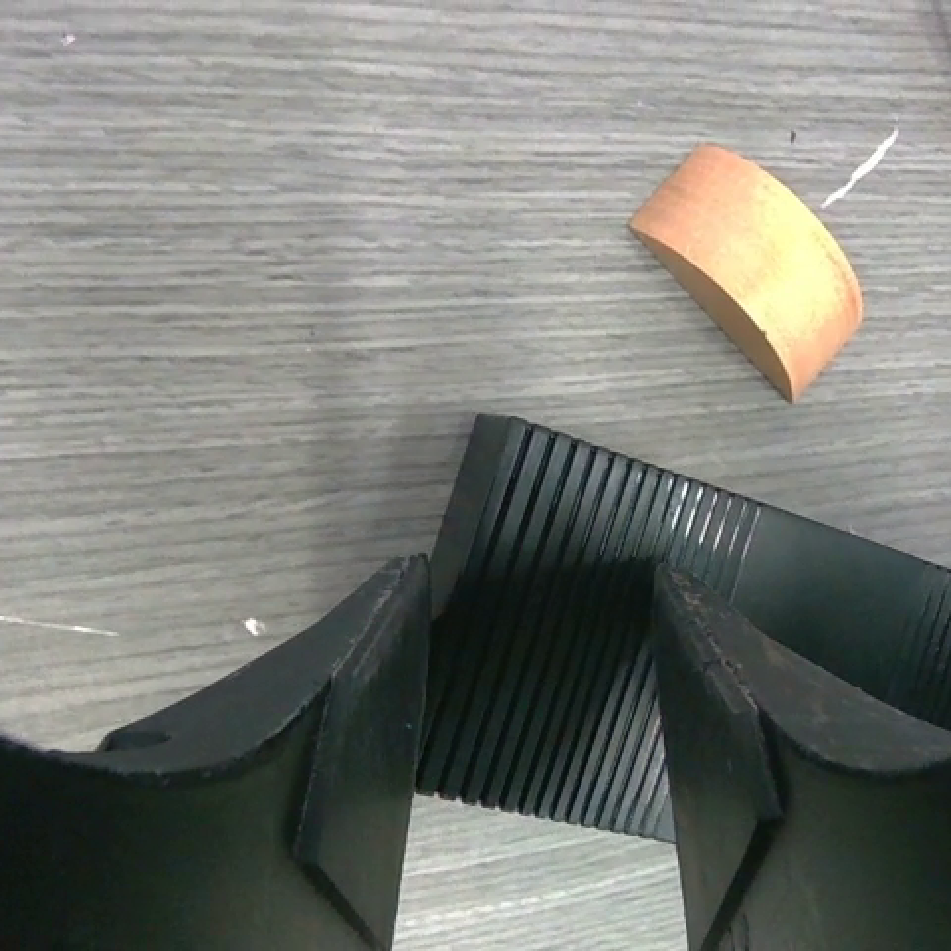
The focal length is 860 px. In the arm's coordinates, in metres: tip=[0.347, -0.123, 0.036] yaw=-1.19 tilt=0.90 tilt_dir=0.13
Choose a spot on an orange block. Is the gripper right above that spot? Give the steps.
Orange block: pixel (741, 242)
Where the gripper would land: (544, 583)
Gap right in the picture: about 0.042 m
Gap up in the picture: about 0.064 m
Picture right, in the arm's axes = (cos(yaw), sin(yaw)) = (cos(-1.19), sin(-1.19)) = (0.372, -0.928)
Picture up, in the arm's axes = (-sin(yaw), cos(yaw)) = (0.928, 0.372)
Move = gap right * picture right + gap up * picture up = 0.042 * (0.372, -0.928) + 0.064 * (0.928, 0.372) = (0.075, -0.015) m
Goal = tip + move = (0.347, -0.123) + (0.075, -0.015) = (0.422, -0.138) m
Distance to move = sqrt(0.075^2 + (-0.015)^2) = 0.076 m
Lined up (within 0.02 m)? 0.076 >= 0.02, so no
